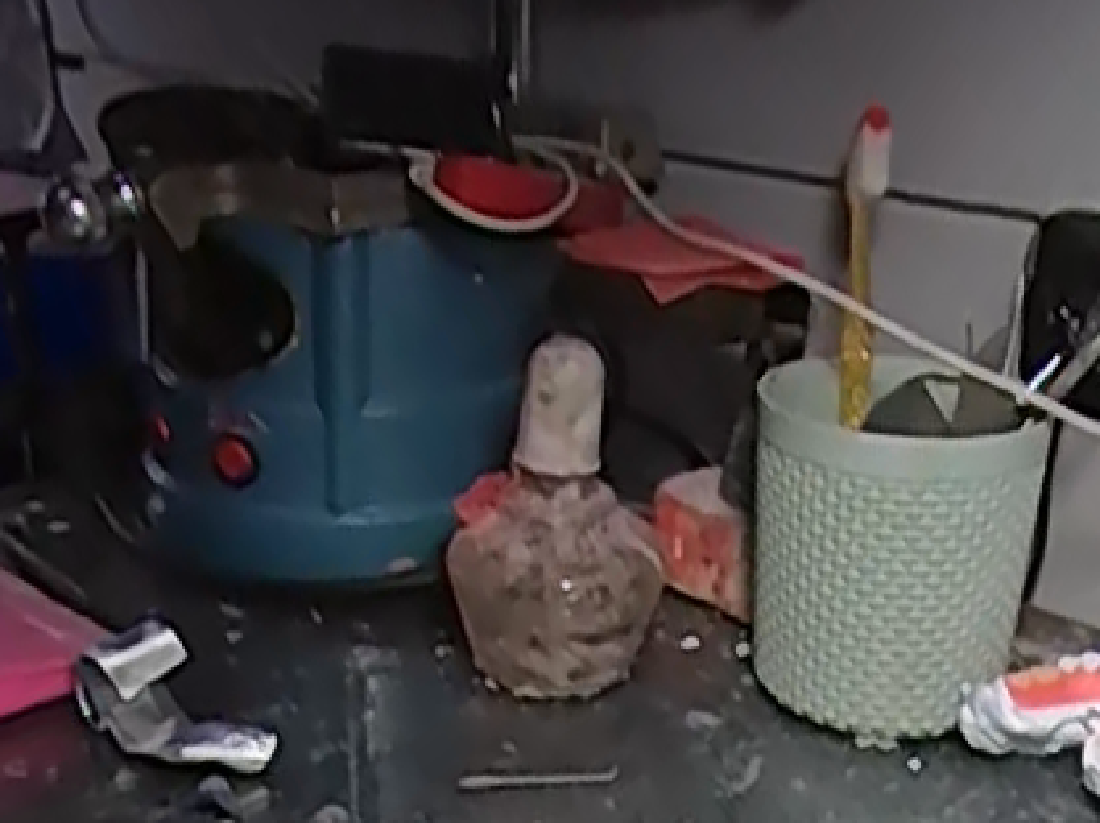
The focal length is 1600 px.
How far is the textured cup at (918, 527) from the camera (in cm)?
54.3
